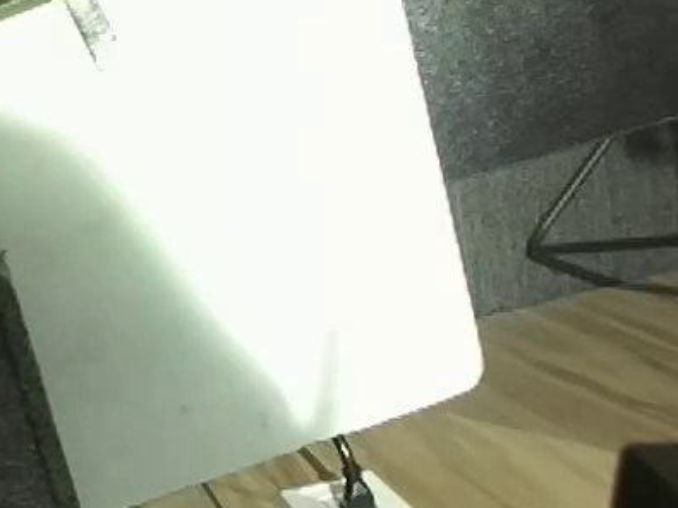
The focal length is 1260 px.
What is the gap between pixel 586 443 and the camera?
1.154 meters

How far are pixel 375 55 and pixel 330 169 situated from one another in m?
0.035

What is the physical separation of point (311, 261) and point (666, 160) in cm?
129.8

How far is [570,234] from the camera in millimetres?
1605

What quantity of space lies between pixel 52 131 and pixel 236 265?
69 millimetres

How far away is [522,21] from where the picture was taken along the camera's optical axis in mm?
473

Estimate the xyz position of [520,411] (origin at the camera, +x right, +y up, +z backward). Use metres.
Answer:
(0.165, -0.149, -1.243)

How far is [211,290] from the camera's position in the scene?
1.260 ft

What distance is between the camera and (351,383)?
403mm

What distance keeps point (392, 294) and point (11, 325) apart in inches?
4.84

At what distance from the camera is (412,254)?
0.399 metres

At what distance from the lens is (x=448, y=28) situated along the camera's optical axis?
0.464 metres

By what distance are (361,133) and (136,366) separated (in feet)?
0.316

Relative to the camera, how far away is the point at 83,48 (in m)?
0.359

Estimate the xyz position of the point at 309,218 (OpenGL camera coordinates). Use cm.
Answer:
(-0.9, 1.0, -38.8)

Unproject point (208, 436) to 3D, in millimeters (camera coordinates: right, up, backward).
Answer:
(-40, -57, -394)

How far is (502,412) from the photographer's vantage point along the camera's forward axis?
4.097 ft
